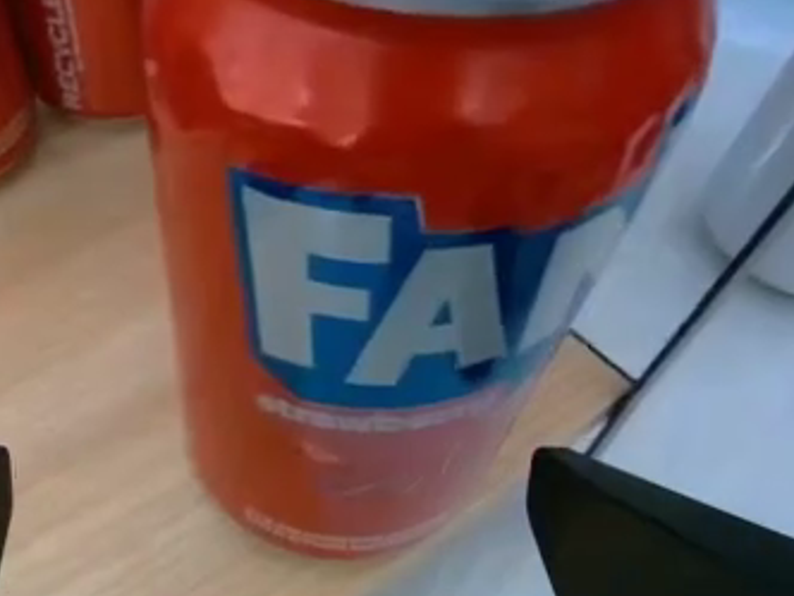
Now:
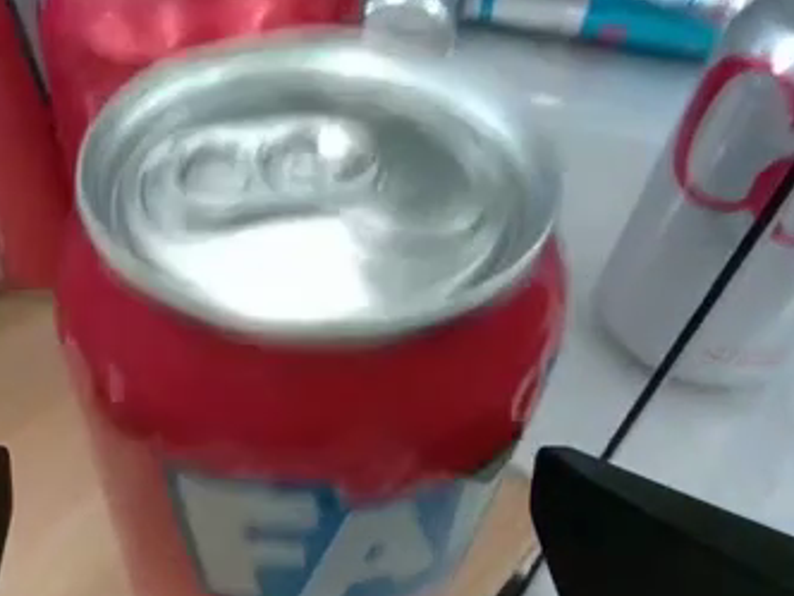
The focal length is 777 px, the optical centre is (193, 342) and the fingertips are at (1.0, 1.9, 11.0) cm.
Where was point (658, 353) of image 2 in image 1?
[738, 244]
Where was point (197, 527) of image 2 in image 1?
[256, 255]
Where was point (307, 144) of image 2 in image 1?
out of view
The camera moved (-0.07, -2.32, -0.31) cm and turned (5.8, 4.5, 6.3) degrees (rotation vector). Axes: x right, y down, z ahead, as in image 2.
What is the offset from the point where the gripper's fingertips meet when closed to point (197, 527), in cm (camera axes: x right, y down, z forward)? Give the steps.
Match in image 1: (256, 255)
Lens distortion: small
Corrected for the turn = (256, 255) rotated by (-5.8, -4.5, -6.3) degrees = (189, 331)
Parallax in y = 331 - 527 = -196 px
Pixels from centre = 331 - 342 = -11 px
Depth = (focal length * move down - pixels from centre * move ahead) / parallax = (777 * (-2.32) - (-11) * (-0.31)) / (-196) = (-1802.64 - 3.41) / (-196) = -1806.05 / (-196) = 9.2 cm
Right of the camera = (x - centre x) * depth / focal length = (197 - 193) * 9.2 / 777 = 0.0 cm
Down from the camera = (y - centre y) * depth / focal length = (527 - 342) * 9.2 / 777 = 2.2 cm
From the fingertips = (right, down, depth) - fingertips = (0.0, 2.2, 9.2) - (1.0, 1.9, 11.0) = (-1.0, 0.3, -1.8) cm
Between the fingers? yes
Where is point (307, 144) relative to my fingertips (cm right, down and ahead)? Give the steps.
Match in image 1: out of view, so can't triangulate
Depth: about 9.2 cm
Right of the camera = (x - centre x) * depth / focal length = (307 - 193) * 9.2 / 777 = 1.3 cm
Down from the camera = (y - centre y) * depth / focal length = (144 - 342) * 9.2 / 777 = -2.3 cm
From the fingertips = (right, down, depth) - fingertips = (1.3, -2.3, 9.2) - (1.0, 1.9, 11.0) = (0.3, -4.2, -1.8) cm
Between the fingers? no
